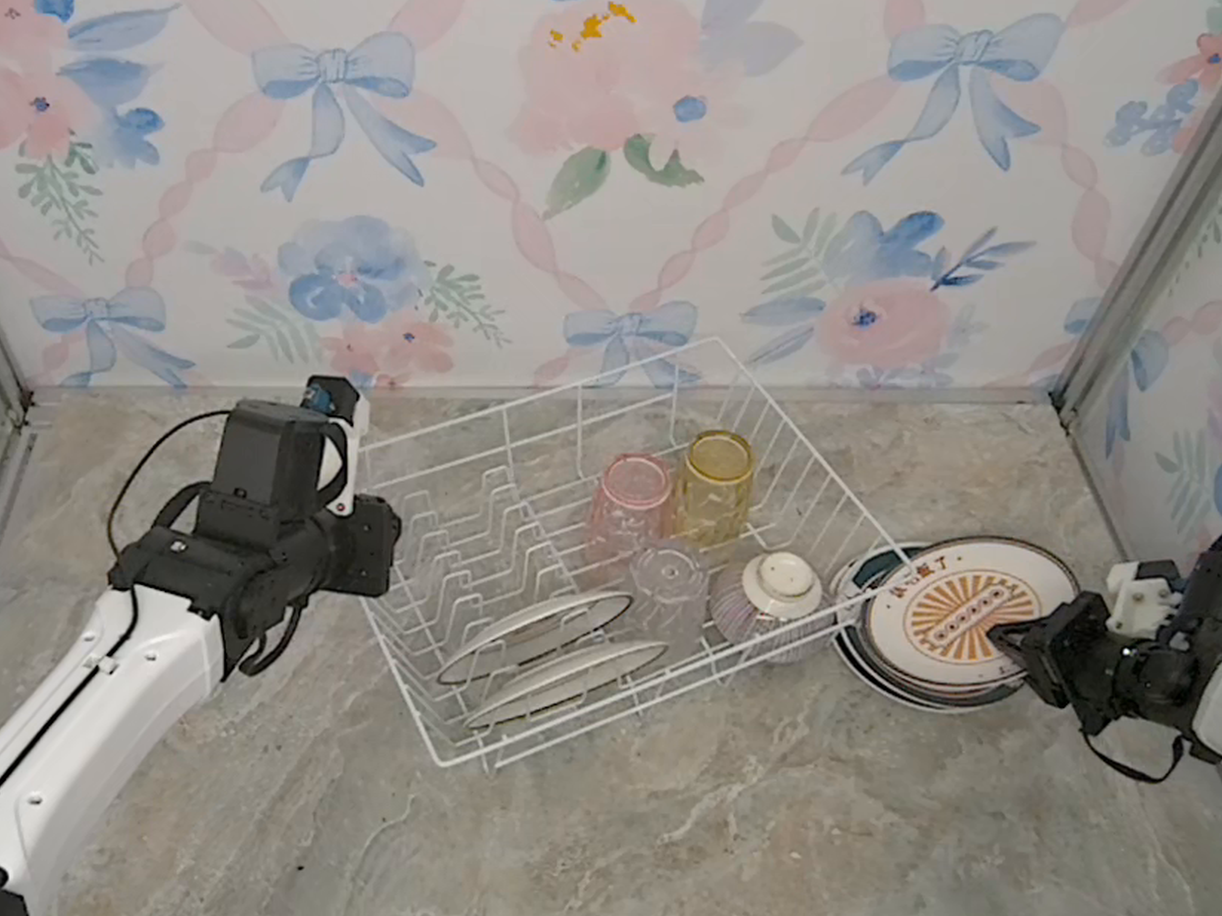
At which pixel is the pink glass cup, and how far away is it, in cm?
(634, 506), 98.8 cm
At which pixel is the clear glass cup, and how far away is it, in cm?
(658, 600), 93.2 cm
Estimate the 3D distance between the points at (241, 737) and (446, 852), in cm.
21.0
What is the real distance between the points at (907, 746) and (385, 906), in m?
0.472
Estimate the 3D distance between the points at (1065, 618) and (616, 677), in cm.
35.5
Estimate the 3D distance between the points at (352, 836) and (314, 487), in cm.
37.2
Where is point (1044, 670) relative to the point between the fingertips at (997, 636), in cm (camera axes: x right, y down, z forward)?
-0.6, 1.6, -9.2
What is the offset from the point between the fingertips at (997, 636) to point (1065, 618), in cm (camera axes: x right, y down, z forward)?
0.6, -2.5, -9.9
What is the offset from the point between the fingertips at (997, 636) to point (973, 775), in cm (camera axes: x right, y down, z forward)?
-2.1, 12.0, -0.1
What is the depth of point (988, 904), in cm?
88.1
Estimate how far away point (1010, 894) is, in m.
0.887
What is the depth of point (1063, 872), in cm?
89.8
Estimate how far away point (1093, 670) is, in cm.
83.3
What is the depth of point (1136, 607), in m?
0.880
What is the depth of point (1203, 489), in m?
1.054
